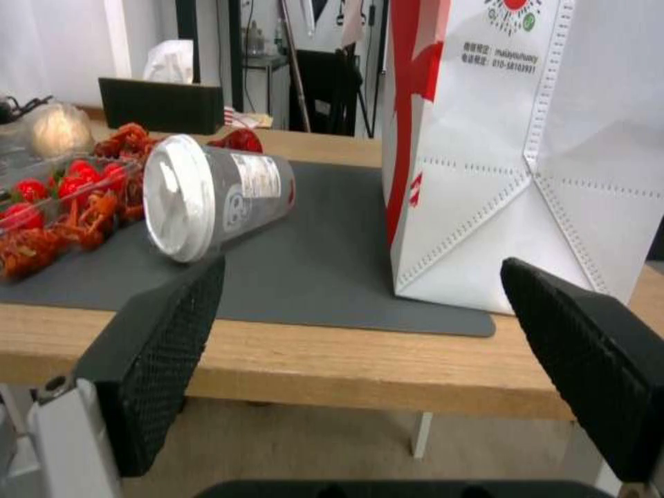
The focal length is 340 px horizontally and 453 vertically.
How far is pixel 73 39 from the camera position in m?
0.732

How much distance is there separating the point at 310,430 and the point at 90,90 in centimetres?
96.7

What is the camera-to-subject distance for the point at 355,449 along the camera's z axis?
1.129 m

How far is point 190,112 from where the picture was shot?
726mm

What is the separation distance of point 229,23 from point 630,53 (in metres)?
1.340

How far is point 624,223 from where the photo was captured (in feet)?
0.798

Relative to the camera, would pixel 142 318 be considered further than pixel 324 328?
No

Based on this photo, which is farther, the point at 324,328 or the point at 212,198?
the point at 212,198

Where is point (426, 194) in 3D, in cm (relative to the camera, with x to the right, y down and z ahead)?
(7.2, -3.3, 26.1)

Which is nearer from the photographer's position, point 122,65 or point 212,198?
point 212,198

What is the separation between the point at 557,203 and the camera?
0.252m

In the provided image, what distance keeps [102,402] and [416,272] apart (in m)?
0.242

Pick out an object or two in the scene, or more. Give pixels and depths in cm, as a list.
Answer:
- white lid [207,197]: 29.5 cm
- takeout bag [526,152]: 24.6 cm

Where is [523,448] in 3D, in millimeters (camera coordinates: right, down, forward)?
(673, 523, 1192)

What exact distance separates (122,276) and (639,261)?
42.0cm

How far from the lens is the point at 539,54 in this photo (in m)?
0.228

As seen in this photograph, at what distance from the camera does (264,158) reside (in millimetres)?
378

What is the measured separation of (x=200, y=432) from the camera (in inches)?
43.88
